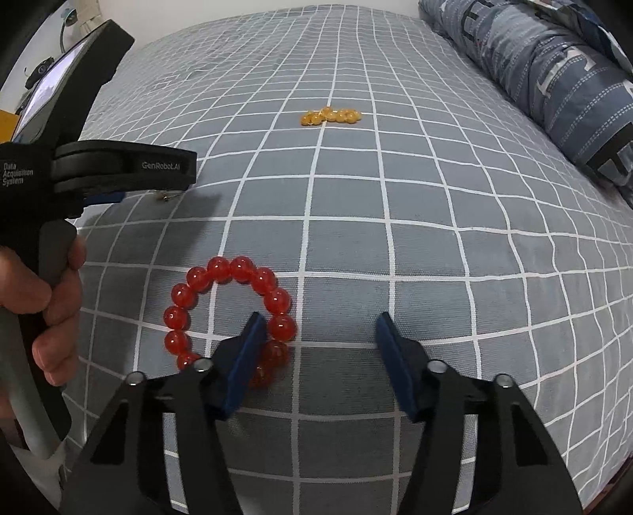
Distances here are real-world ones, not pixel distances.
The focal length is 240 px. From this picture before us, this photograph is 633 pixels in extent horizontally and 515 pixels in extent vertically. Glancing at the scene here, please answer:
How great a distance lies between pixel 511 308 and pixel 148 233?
24.9 cm

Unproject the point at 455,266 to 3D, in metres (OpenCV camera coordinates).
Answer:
(0.080, 0.005, 0.132)

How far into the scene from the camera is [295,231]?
0.468 feet

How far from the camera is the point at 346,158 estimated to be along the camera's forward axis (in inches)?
6.96

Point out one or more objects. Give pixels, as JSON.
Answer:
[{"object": "rolled blue patterned quilt", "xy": [554, 79]}, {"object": "red bead bracelet", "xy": [226, 313]}]

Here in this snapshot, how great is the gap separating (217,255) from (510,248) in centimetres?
19.5

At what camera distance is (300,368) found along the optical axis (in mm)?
108

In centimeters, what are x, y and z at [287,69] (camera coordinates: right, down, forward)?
(-6.0, -31.1, 31.3)

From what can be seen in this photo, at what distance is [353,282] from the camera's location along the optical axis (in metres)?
0.128

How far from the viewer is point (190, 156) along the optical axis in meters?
0.122

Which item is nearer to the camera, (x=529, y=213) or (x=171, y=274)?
(x=171, y=274)

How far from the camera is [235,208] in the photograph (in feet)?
0.496

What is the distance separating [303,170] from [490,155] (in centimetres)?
18.9

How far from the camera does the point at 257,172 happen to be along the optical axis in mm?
169

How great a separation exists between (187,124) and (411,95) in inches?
11.22

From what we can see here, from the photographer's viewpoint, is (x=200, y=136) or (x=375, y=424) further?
(x=200, y=136)

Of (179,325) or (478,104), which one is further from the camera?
(478,104)

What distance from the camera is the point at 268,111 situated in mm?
224
